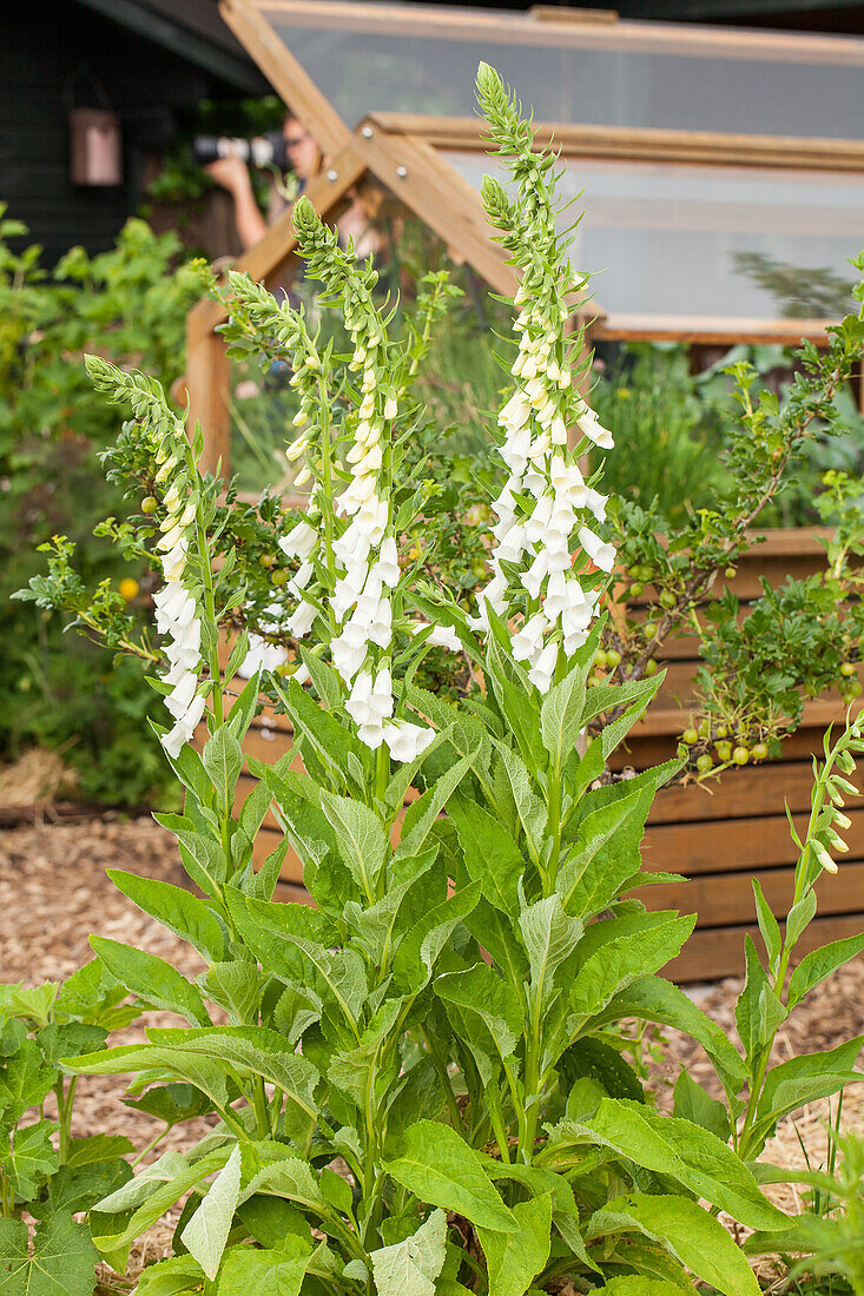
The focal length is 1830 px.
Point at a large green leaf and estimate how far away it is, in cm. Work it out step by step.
Location: (684, 1157)
Edge pixels: (598, 1105), (785, 1220)
Apparent size = sqrt((785 - 598)**2 + (1220 - 1105)**2) = 220 px
Actual size ~ 23.9 cm
Distance = focal length * actual size / apparent size = 1830 * 23.9 / 220 = 198.8 cm
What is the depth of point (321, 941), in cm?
203.7
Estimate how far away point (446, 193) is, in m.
2.762
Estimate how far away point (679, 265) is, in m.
3.000
